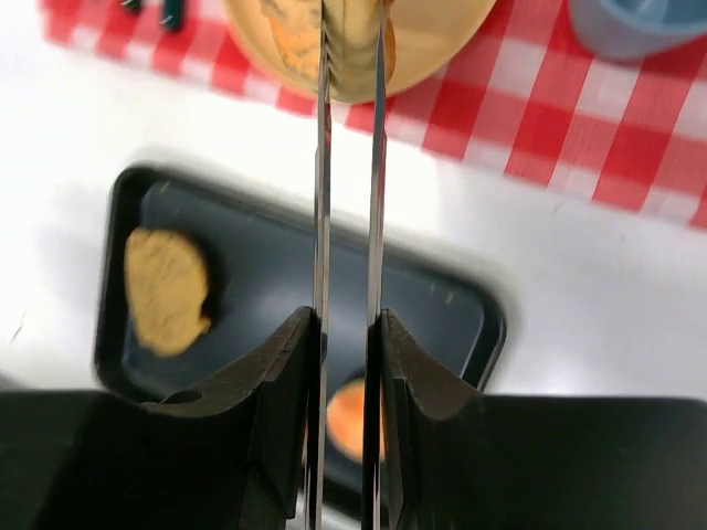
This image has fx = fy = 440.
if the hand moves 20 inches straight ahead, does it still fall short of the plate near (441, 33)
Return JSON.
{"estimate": false}
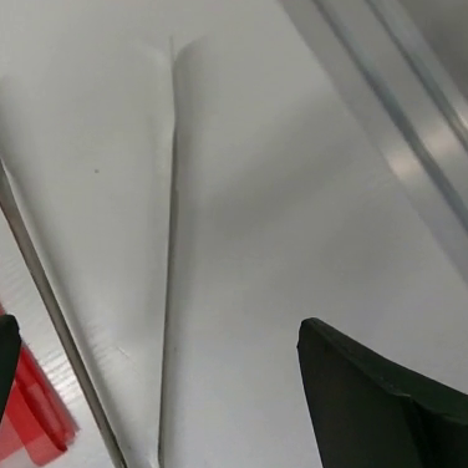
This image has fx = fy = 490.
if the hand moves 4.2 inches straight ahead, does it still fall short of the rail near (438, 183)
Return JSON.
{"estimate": true}
